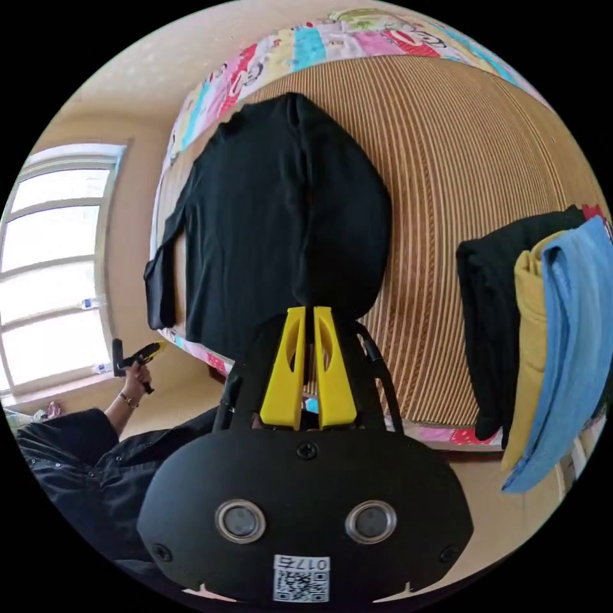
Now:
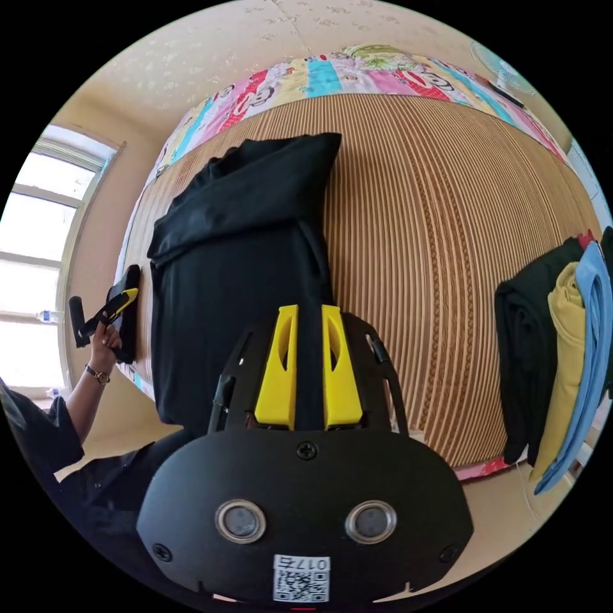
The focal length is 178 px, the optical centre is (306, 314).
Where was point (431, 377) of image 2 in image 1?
[390, 329]
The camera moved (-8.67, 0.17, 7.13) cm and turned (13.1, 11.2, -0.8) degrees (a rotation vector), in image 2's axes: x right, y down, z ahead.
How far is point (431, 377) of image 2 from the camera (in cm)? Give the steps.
In image 1: (390, 329)
Lens distortion: too large to triangulate
Depth by eye: about 19.1 cm
